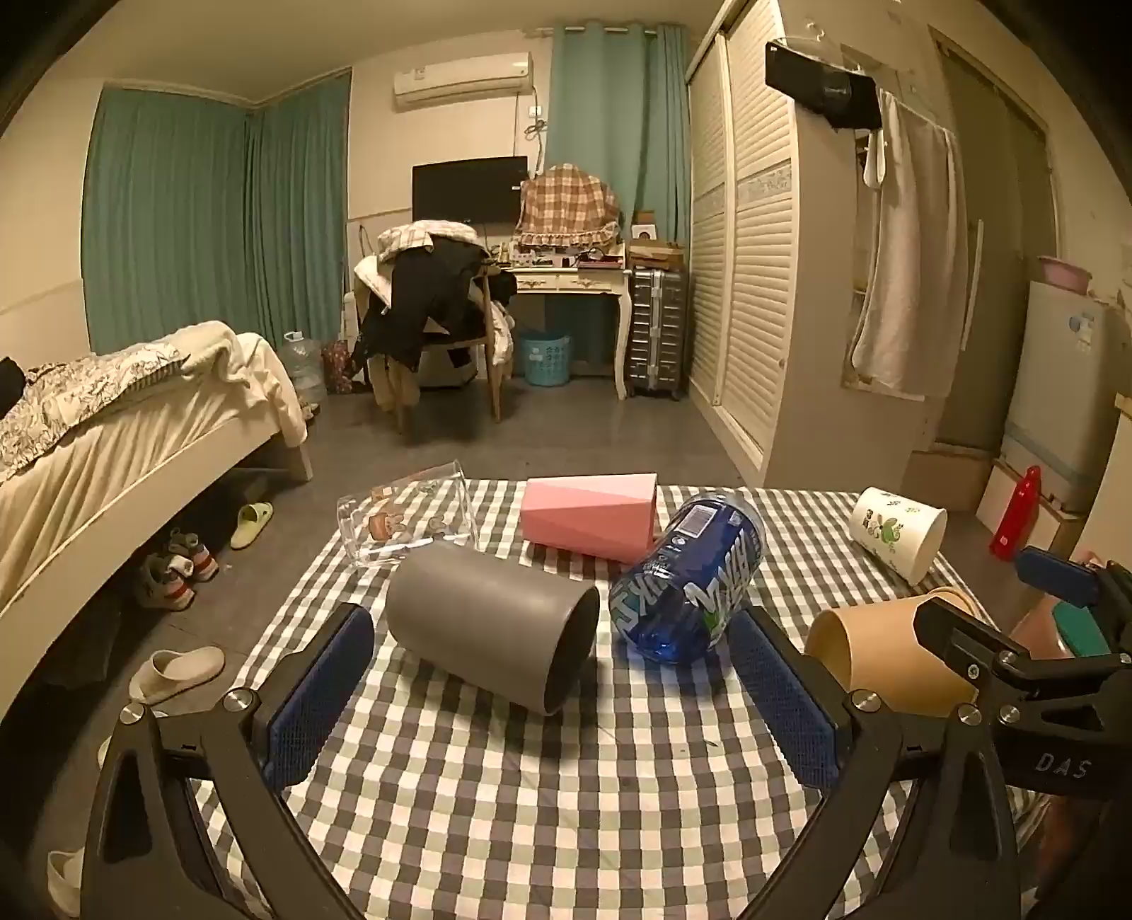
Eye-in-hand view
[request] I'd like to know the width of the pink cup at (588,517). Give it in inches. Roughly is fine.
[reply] 2 in
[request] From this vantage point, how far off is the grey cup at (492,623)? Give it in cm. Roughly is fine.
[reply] 19 cm
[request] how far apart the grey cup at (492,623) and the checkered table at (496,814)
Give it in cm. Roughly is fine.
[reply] 9 cm
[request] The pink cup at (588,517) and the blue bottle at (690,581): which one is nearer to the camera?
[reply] The blue bottle
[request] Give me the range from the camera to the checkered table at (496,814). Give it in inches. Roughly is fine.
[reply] 6 in
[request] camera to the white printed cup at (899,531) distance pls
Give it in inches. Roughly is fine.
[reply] 11 in
